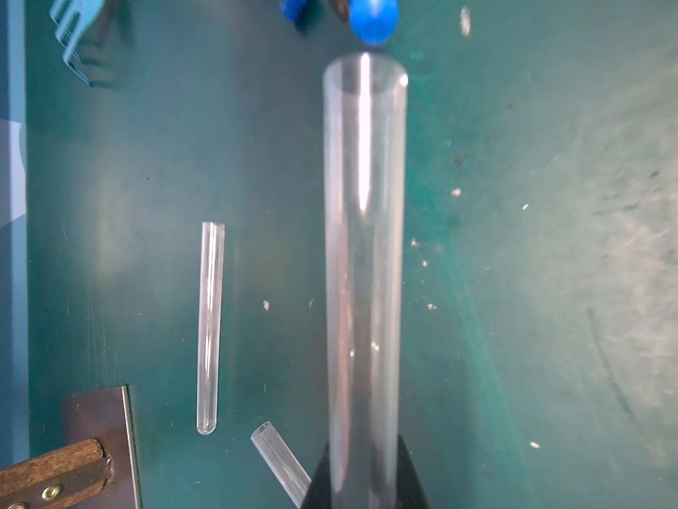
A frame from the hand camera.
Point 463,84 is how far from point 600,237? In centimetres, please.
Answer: About 9.1 cm
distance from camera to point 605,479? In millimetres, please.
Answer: About 106 mm
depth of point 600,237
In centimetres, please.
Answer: About 11.4 cm
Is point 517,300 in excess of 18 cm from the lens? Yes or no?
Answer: No
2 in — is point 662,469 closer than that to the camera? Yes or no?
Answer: No
